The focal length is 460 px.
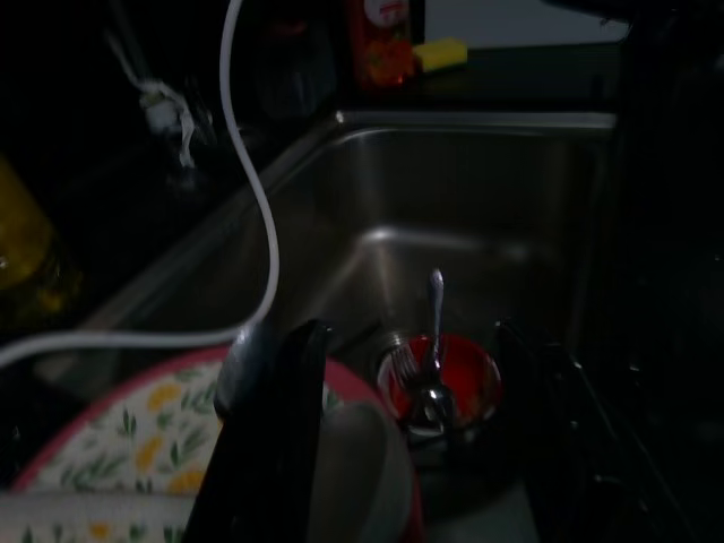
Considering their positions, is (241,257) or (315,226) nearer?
(241,257)

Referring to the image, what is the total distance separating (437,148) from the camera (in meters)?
0.652

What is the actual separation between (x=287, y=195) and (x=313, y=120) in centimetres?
14.2

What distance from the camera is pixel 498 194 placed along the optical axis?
2.122 feet

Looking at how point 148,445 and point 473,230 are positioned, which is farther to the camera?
point 473,230

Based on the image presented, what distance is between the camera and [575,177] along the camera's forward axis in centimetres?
57.4

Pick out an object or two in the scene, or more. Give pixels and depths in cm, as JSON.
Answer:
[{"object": "fork", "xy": [407, 368], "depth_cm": 51.1}]

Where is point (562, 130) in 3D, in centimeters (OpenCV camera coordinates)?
(24.2, -17.0, 57.4)

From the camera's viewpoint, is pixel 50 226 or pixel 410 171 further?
pixel 410 171

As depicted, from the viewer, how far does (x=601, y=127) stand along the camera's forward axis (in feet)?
1.825

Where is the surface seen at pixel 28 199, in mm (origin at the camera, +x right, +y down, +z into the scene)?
(-281, -57, 383)

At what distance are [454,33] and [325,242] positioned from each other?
436mm

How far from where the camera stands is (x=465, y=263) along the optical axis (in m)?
0.691

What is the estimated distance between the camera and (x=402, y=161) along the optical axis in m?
0.677

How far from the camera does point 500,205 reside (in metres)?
0.655

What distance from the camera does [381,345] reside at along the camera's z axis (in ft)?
1.977

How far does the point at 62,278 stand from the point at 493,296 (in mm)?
501

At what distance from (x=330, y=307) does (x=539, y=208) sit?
0.314 metres
